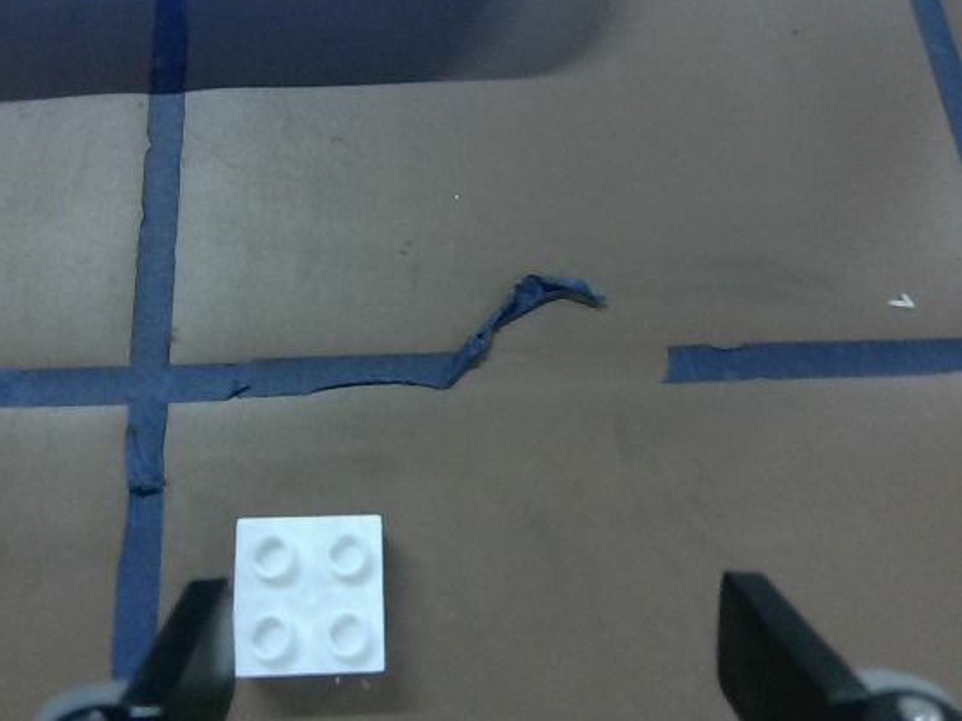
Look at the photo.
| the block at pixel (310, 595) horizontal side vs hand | left |
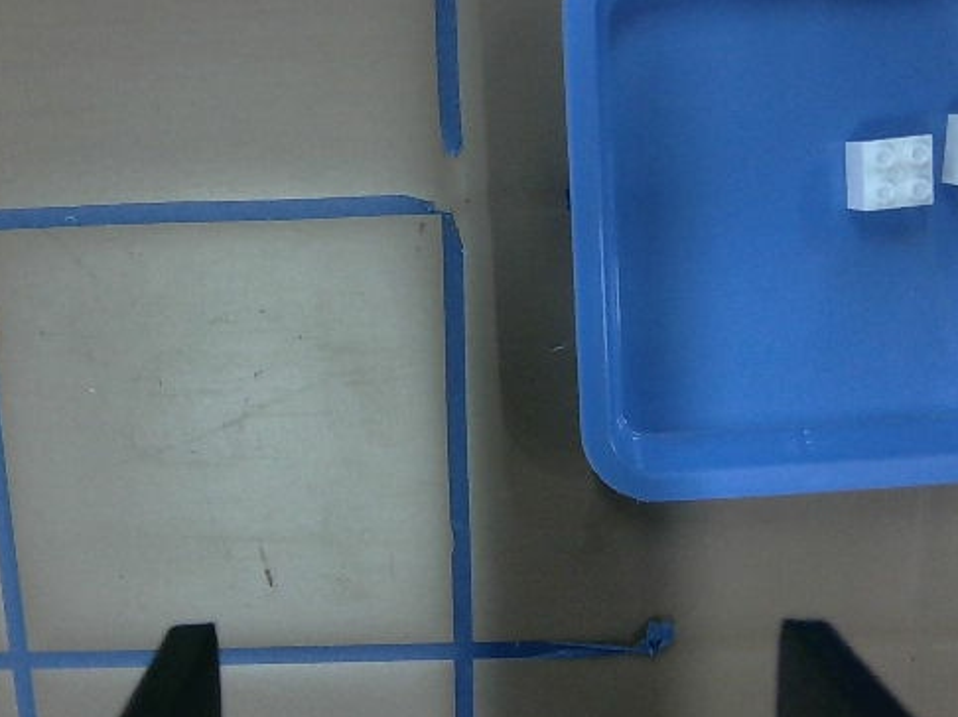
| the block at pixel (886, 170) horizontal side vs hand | right |
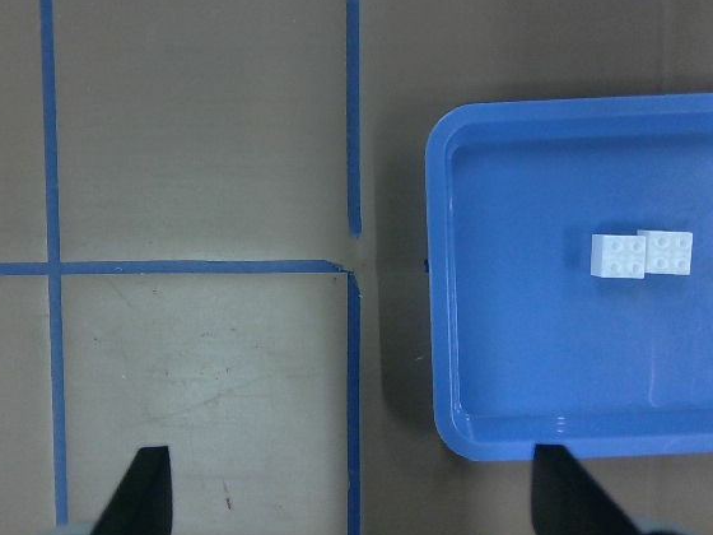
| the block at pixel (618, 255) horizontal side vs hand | right |
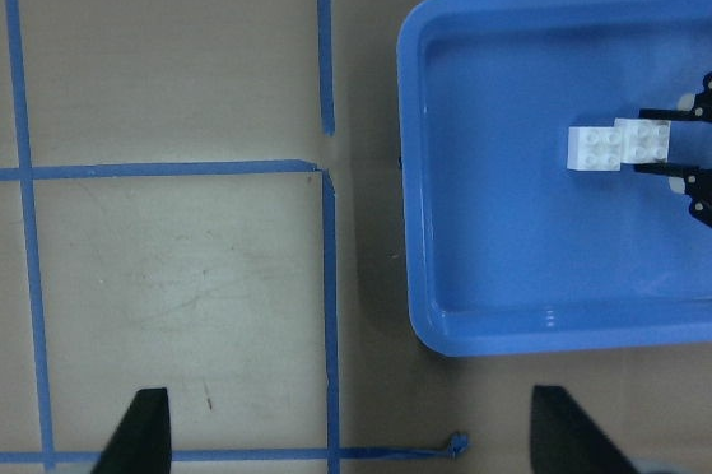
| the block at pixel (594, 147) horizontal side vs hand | right |
